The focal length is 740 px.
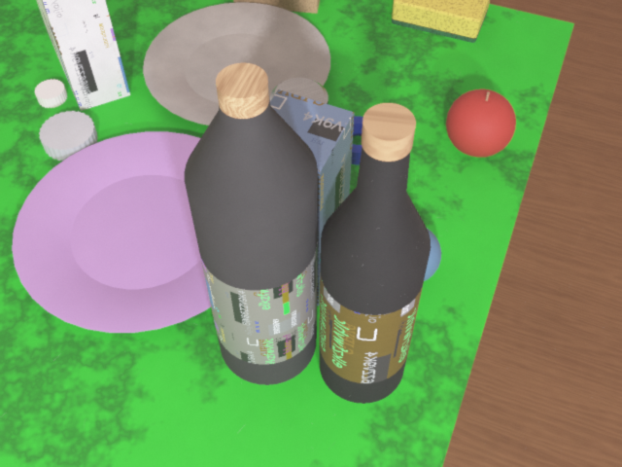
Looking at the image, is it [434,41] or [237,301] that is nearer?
[237,301]

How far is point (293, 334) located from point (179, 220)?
22.1 cm

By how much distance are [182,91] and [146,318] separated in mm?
303

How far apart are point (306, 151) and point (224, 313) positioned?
0.519 feet

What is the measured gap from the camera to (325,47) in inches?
35.26

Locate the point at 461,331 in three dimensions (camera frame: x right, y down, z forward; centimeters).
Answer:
(13.8, 9.0, 68.2)

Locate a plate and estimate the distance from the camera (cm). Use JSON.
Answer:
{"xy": [224, 43], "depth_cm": 91.8}

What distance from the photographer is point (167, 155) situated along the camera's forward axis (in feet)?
2.62

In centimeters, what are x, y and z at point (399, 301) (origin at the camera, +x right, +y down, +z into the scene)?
(6.1, 4.7, 51.2)

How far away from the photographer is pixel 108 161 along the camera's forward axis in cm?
79.2

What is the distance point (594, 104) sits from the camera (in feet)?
6.65

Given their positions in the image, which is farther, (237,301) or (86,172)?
(86,172)

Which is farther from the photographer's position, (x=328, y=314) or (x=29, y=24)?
(x=29, y=24)

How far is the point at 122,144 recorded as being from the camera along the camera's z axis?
804 mm

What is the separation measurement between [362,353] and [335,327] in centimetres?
3.2

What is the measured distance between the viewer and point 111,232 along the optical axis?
0.74 metres

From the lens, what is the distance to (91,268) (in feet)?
2.36

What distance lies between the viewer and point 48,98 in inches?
33.33
